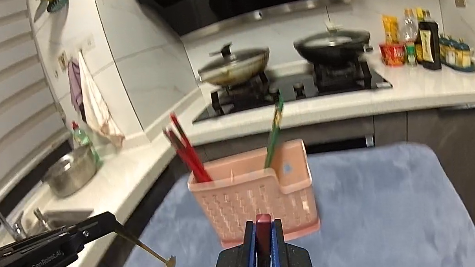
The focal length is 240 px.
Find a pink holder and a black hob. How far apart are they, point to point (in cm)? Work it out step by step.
Pink holder: at (242, 191), depth ≈ 35.8 cm
Black hob: at (259, 92), depth ≈ 99.3 cm
Difference in the image plane ≈ 35.7 cm
Depth difference = 99.3 - 35.8 = 63.5 cm
Total distance = √(difference in the image plane² + depth difference²) = √(35.7² + 63.5²) = 72.8 cm
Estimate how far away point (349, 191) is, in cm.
46.7
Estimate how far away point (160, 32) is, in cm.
98.1
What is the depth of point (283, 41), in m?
1.126
